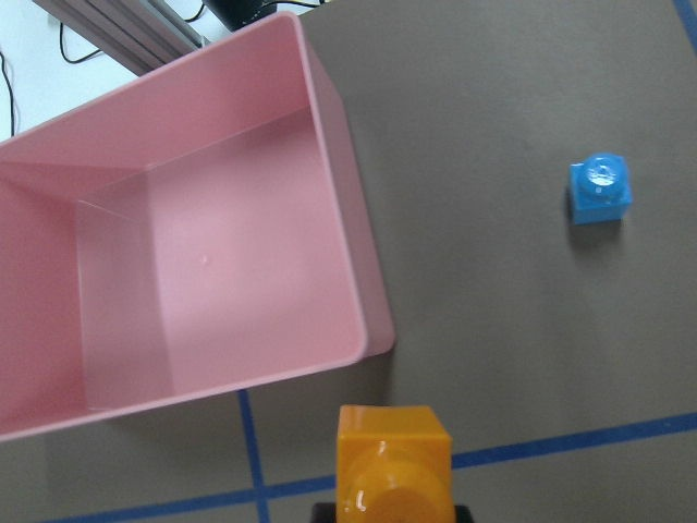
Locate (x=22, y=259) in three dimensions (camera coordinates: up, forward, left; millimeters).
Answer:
(0, 452, 294)

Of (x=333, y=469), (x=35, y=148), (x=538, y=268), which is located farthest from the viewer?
(x=35, y=148)

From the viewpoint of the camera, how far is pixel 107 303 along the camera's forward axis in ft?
1.577

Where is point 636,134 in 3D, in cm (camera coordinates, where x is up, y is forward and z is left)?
(8.7, 34.8, -19.8)

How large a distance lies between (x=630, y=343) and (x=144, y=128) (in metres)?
0.411

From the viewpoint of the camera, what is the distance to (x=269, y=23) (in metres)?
0.350

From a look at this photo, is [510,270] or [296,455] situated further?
[296,455]

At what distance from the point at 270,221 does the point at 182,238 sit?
92 mm

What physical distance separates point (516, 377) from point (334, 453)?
0.146m

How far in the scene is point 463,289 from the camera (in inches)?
14.52

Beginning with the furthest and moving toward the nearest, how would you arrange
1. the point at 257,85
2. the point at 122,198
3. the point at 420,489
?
1. the point at 122,198
2. the point at 257,85
3. the point at 420,489

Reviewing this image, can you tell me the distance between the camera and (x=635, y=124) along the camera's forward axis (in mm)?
349

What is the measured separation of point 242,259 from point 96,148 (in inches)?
6.62

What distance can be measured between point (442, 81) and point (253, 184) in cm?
18.3

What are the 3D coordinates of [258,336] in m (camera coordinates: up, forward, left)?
(-0.063, 0.417, 0.076)

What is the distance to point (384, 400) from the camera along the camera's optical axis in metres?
0.373

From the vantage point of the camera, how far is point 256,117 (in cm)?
44.6

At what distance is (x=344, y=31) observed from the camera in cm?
44.6

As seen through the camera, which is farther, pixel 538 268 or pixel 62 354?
pixel 62 354

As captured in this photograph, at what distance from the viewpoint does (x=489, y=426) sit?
346 millimetres

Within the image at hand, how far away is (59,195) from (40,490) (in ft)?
0.929

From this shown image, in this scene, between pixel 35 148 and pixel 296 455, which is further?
pixel 35 148

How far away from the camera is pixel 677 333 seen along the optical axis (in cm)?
31.8
